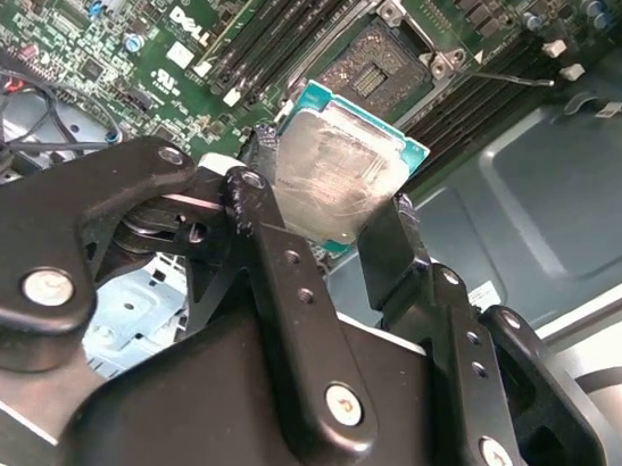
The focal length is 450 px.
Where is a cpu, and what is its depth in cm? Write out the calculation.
Pixel: (336, 169)
Opposite edges: (278, 136), (383, 202)
Apparent span = sqrt((383 - 278)^2 + (202 - 136)^2) = 124 px
Physical span ≈ 4.1 cm
Distance from the camera = focal length * physical span / apparent span = 450 * 4.1 / 124 = 14.9 cm
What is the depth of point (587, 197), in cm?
22.6
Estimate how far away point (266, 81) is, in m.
0.28
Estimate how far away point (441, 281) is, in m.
0.12
